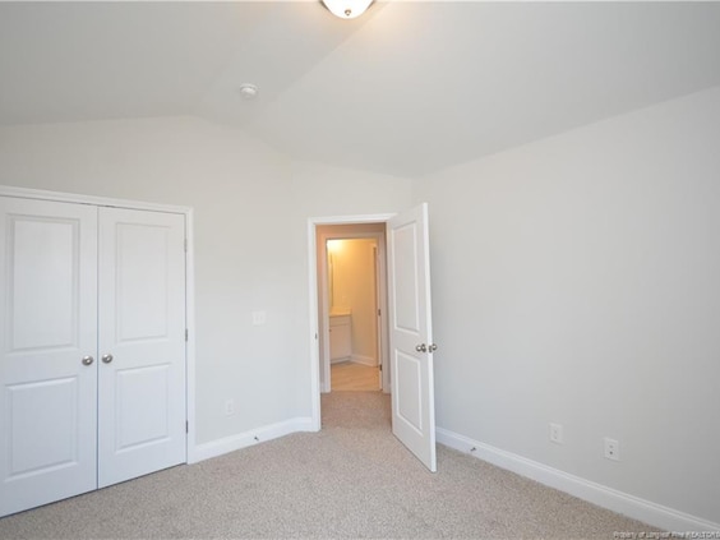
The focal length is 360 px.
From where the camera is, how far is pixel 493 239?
281cm

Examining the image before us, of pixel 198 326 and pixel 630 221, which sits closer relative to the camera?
pixel 630 221

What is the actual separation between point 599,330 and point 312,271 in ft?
7.28

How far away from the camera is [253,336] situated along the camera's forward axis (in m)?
3.10

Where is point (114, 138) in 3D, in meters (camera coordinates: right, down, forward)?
(-1.71, -0.91, 2.43)

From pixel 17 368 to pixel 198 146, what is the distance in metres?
1.91

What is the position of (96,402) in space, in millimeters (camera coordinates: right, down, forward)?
(-1768, 889, 2344)

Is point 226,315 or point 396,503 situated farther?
point 226,315

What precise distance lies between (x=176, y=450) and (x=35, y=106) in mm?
2419

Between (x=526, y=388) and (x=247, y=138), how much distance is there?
2.96m

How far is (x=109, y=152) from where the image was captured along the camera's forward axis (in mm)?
2418

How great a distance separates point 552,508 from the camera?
221cm

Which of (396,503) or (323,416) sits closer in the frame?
(396,503)

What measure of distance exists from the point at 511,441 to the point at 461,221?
66.7 inches

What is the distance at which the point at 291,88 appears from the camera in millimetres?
2332

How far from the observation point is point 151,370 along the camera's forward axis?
2574 mm

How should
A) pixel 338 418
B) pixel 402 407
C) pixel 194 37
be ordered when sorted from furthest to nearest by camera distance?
pixel 338 418 → pixel 402 407 → pixel 194 37

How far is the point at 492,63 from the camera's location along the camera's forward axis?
1.94 m

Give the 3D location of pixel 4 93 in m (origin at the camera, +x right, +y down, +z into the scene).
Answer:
(-1.81, -0.89, 1.75)

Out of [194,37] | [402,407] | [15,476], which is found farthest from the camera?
[402,407]

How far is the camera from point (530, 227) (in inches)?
102

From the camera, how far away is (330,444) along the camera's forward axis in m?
3.05

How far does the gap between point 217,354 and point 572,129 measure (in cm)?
298
